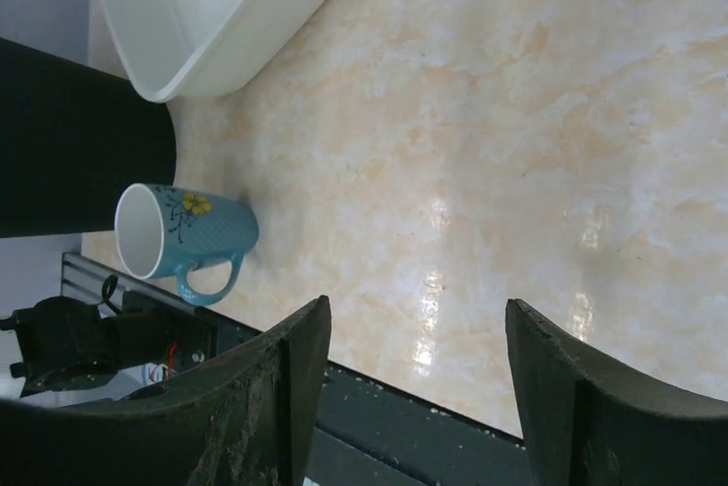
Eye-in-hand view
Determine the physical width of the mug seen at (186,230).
0.081 m
